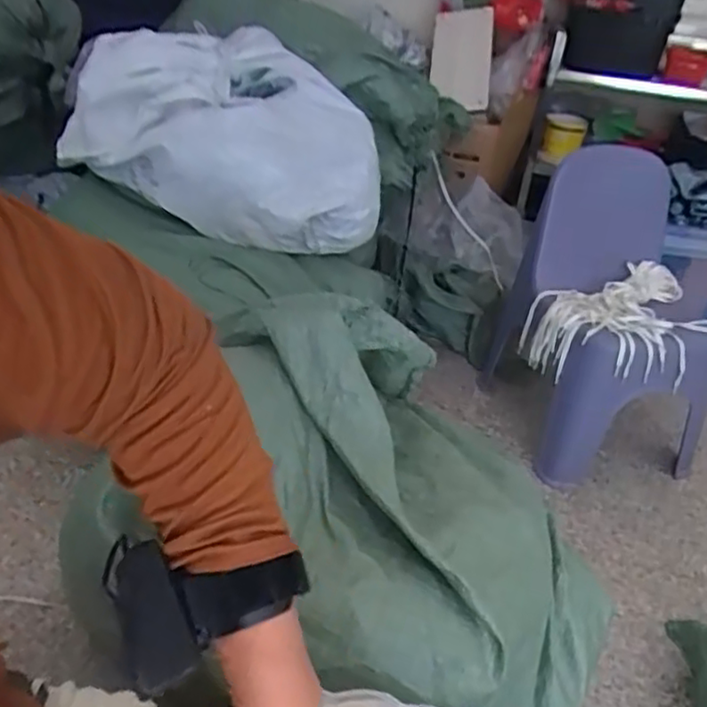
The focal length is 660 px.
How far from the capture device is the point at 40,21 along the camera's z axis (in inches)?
63.22

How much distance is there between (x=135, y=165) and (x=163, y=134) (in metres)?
0.077

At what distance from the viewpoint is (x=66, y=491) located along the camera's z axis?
120.6 cm

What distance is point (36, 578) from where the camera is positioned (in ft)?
3.412

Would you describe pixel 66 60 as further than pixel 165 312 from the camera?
Yes

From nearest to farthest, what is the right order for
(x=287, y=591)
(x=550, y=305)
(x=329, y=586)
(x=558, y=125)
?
(x=287, y=591)
(x=329, y=586)
(x=550, y=305)
(x=558, y=125)

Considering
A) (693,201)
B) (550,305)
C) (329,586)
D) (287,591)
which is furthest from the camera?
(693,201)

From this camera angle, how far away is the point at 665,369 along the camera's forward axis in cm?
122.0

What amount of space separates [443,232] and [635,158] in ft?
1.857

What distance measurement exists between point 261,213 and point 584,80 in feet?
3.682

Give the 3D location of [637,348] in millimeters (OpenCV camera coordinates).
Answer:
(521, -9, 1217)

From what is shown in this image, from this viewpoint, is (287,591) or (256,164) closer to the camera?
(287,591)

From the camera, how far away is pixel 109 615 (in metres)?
0.734

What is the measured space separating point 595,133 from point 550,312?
3.270 ft

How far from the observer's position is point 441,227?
5.903ft

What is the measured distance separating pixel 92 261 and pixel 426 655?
0.450 m

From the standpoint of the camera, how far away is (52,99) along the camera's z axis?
161.6 cm

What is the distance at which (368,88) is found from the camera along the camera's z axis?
1566mm

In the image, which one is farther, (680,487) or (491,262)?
(491,262)

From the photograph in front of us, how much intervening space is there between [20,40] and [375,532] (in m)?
1.524

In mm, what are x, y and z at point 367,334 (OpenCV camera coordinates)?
(16, -22, 767)

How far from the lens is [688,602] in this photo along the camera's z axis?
1107mm

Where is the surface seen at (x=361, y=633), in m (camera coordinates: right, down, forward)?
(0.007, 0.250, 0.593)
